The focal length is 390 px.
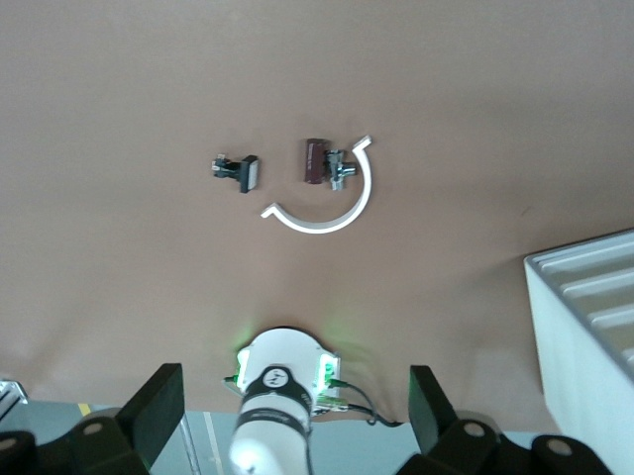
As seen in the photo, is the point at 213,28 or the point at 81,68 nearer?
the point at 213,28

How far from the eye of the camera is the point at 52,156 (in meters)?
0.59

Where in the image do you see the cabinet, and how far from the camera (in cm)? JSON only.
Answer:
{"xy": [594, 308], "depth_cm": 50.4}

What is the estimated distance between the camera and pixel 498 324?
68.6cm

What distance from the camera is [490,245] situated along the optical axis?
614 mm

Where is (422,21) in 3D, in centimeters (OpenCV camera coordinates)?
(12.7, -27.4, 47.3)

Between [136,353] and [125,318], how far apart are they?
0.09 meters

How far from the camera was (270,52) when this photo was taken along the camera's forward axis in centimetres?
50.0

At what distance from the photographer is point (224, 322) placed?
0.72 m

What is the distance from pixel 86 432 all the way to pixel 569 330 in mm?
560

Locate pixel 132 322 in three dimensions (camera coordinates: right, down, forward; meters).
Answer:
(-0.364, 0.156, 0.739)

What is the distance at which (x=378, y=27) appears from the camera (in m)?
0.48

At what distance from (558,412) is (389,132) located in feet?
1.86

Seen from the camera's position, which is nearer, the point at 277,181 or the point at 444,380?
the point at 277,181

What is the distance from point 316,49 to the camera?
1.626 feet

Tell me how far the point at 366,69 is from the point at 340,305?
15.29 inches

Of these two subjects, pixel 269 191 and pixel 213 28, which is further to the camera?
pixel 269 191

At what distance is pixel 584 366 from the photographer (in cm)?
48.3
